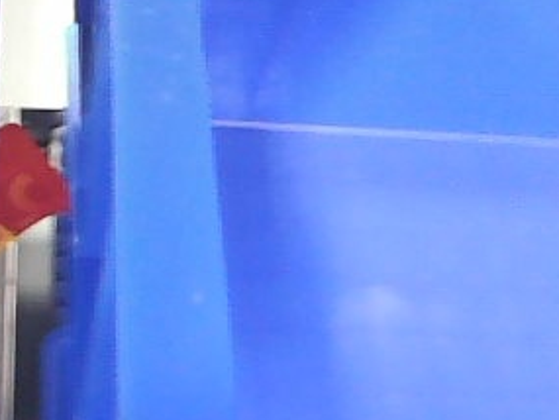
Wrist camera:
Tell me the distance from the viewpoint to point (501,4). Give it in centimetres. about 32 centimetres
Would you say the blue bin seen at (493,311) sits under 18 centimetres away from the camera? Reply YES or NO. NO
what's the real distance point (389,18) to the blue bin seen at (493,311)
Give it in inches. about 4 inches
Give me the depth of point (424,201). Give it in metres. about 0.34 metres
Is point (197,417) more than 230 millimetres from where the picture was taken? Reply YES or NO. NO
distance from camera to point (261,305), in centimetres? about 32 centimetres
